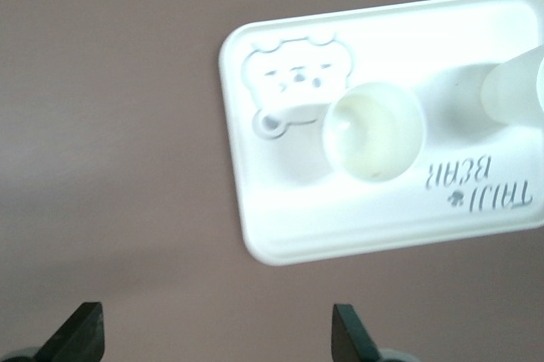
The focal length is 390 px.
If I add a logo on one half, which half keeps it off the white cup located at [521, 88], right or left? Left.
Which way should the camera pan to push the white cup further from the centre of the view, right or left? Left.
